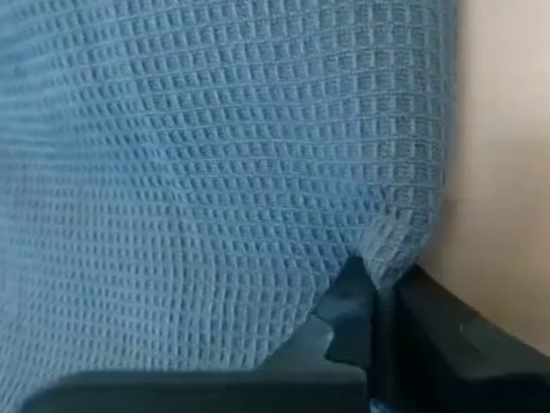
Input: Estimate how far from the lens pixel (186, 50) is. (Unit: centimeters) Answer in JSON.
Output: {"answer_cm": 11.9}
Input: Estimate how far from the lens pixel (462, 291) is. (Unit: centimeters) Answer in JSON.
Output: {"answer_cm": 8.9}
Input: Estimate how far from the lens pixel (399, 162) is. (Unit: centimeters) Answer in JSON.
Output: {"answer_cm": 9.2}
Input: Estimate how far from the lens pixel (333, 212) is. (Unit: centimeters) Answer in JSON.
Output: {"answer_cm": 10.5}
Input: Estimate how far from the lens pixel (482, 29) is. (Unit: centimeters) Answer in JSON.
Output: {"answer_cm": 8.2}
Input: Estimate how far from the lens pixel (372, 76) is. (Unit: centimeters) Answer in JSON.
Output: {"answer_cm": 9.4}
